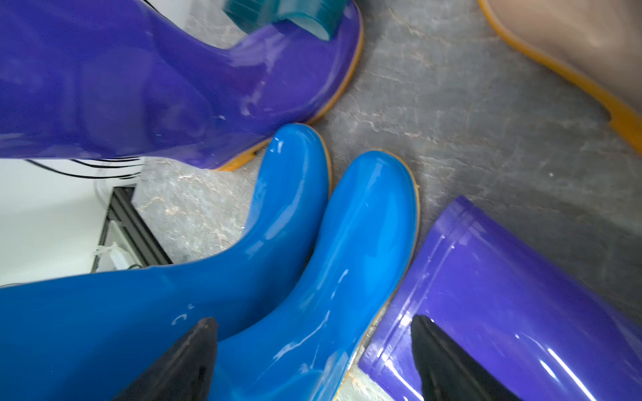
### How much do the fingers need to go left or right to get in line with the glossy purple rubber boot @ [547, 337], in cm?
Right: 12.2 cm

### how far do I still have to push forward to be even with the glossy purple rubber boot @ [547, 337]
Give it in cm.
1.3 cm

